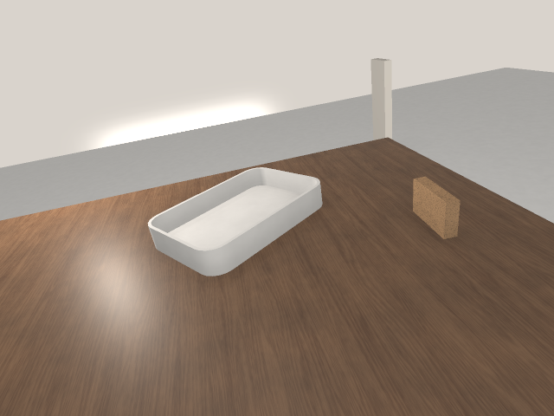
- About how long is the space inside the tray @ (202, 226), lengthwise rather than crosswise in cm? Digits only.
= 28.5
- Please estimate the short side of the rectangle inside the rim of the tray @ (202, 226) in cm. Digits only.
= 19.2
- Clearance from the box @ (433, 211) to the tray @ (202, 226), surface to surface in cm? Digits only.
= 17.0
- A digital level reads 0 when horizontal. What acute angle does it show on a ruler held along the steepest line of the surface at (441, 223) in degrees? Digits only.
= 90
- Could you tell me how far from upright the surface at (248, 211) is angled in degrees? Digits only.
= 90
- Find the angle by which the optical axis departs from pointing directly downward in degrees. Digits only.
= 63
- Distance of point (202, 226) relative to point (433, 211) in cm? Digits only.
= 41.4
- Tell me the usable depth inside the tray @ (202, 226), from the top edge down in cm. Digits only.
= 4.2
